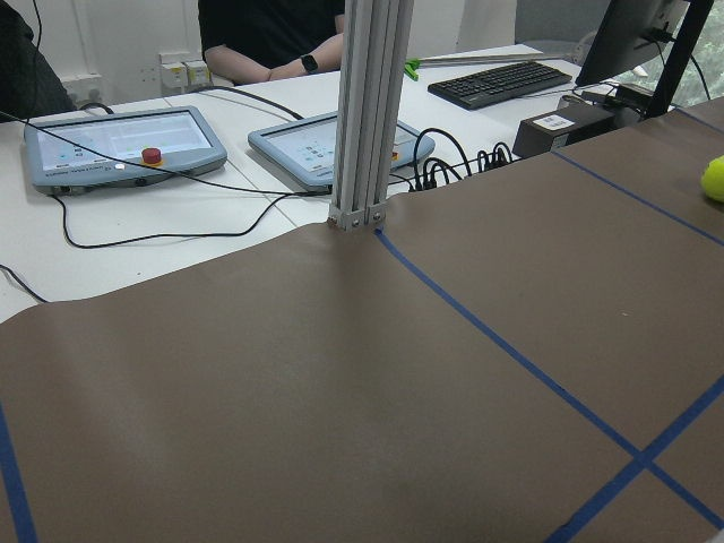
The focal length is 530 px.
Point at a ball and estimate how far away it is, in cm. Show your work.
Position in the image: (713, 180)
Edge pixels: (712, 160), (712, 198)
Apparent size = 198 − 160 = 38 px
Physical size ≈ 5.6 cm
Distance = focal length × physical size ÷ apparent size = 530 × 5.6 ÷ 38 = 78.1 cm
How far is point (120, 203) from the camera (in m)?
0.811
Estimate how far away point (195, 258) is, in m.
0.727
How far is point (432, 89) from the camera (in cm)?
128.6
